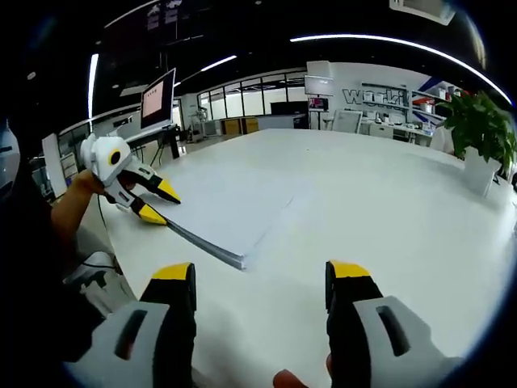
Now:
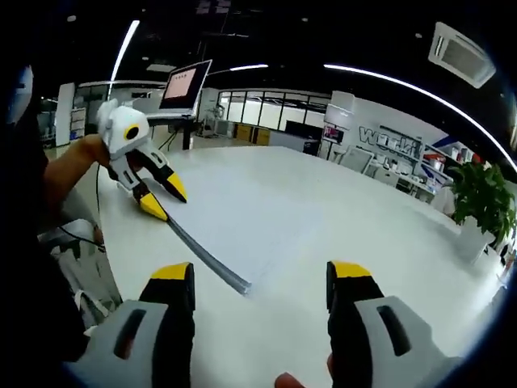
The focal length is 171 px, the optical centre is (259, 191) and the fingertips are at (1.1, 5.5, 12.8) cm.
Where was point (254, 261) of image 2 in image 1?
[246, 236]
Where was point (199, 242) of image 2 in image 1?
[195, 234]
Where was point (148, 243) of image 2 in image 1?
[152, 249]
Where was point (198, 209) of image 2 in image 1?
[192, 207]
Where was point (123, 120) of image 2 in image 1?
[105, 149]
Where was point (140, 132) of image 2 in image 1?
[122, 154]
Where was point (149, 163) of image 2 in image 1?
[139, 178]
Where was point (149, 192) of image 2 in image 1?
[144, 204]
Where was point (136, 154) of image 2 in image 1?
[126, 174]
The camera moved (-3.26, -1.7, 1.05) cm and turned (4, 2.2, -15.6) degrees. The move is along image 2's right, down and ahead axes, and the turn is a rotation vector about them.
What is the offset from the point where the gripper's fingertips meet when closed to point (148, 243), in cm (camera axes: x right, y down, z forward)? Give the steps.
Match in image 1: (152, 249)
Lens distortion: too large to triangulate
Depth ≈ 17.4 cm
Right of the camera ≈ -14.0 cm
Down from the camera ≈ 6.6 cm
Offset = (right, down, depth) - fingertips = (-14.0, 6.6, 17.4) - (1.1, 5.5, 12.8) = (-15.1, 1.1, 4.6) cm
Between the fingers? no
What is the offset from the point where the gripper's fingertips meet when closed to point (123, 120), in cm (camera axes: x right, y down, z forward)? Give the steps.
Match in image 1: (105, 149)
Lens distortion: too large to triangulate
Depth ≈ 16.0 cm
Right of the camera ≈ -18.2 cm
Down from the camera ≈ -9.5 cm
Offset = (right, down, depth) - fingertips = (-18.2, -9.5, 16.0) - (1.1, 5.5, 12.8) = (-19.3, -15.0, 3.2) cm
Between the fingers? no
